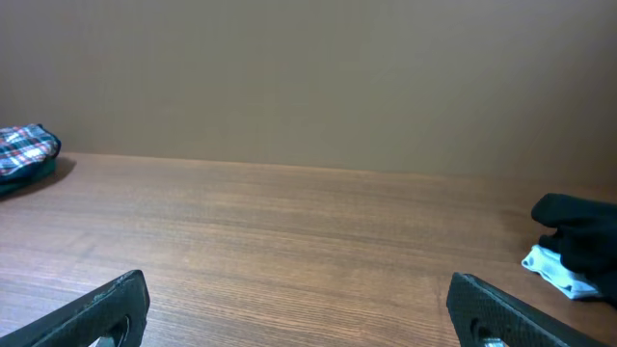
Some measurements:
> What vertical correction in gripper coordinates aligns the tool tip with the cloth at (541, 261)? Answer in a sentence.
The gripper should go 17.3 centimeters down.
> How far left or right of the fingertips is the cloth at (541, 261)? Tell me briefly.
Around 27.4 centimeters to the right.
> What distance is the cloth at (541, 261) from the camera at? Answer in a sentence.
It's 36.1 centimeters away.
